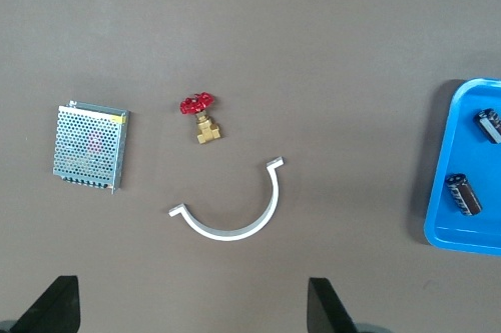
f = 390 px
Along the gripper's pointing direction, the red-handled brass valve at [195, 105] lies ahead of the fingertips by 0.417 meters.
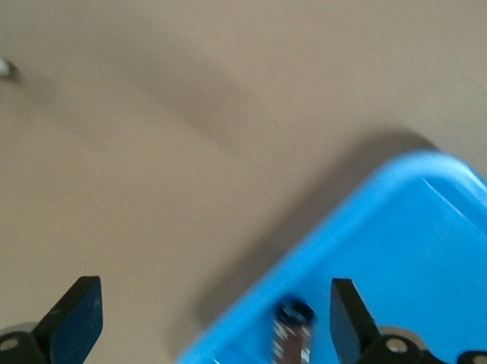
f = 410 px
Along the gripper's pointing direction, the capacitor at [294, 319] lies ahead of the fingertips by 0.118 meters.
